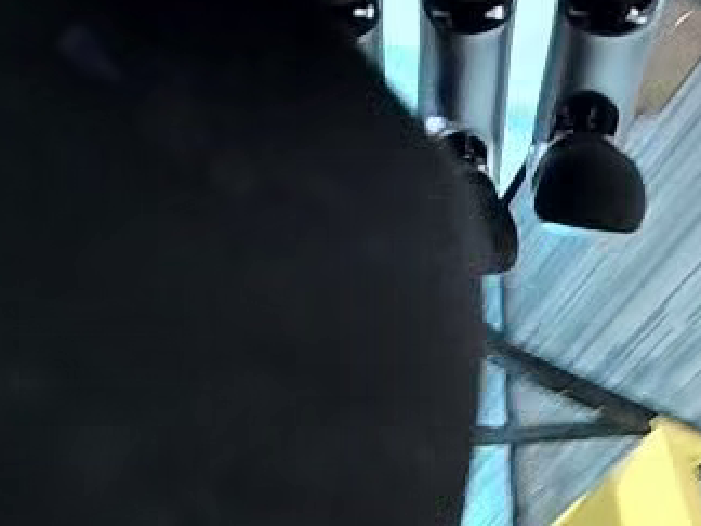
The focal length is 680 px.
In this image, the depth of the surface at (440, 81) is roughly 0.113 m.
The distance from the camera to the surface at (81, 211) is 0.044 m.
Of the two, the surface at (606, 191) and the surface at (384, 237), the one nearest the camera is the surface at (384, 237).
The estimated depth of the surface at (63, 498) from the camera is 0.041 m.
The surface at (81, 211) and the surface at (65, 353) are 0.009 m apart.
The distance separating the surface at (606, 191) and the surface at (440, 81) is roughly 0.034 m.
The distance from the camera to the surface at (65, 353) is 0.042 m.
